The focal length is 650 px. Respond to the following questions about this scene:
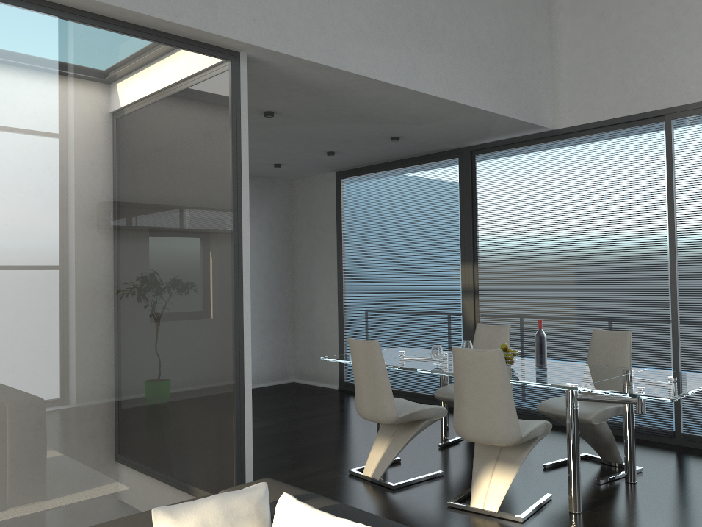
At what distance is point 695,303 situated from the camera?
16.7 feet

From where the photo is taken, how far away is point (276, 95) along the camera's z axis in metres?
4.68

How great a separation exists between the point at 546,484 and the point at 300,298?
16.0 ft

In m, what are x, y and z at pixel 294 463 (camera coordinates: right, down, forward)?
(-0.43, 1.49, 4.88)

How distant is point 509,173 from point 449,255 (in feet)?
3.53

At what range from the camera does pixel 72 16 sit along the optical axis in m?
3.12

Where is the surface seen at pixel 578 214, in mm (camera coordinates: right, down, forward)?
(2037, -434, 5823)

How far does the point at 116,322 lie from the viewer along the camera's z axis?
10.6ft

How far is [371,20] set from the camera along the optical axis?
433 cm

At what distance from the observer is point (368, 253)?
773cm

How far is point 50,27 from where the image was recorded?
306cm

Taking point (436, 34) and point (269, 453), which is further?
point (269, 453)

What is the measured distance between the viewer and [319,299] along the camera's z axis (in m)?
8.36

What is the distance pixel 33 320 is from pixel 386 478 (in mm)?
2558

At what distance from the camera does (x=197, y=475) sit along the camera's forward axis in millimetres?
3522

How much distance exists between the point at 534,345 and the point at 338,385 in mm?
2813

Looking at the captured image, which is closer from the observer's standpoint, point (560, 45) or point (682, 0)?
point (682, 0)

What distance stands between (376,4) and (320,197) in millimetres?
4114

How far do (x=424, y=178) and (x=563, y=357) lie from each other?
243 cm

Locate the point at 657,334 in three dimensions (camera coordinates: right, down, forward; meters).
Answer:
(2.49, 0.58, 5.29)

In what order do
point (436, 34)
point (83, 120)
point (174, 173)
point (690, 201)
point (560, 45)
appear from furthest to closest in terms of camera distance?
point (560, 45), point (690, 201), point (436, 34), point (174, 173), point (83, 120)

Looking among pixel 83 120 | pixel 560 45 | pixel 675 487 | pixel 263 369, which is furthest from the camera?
pixel 263 369

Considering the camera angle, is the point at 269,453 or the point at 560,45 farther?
the point at 560,45
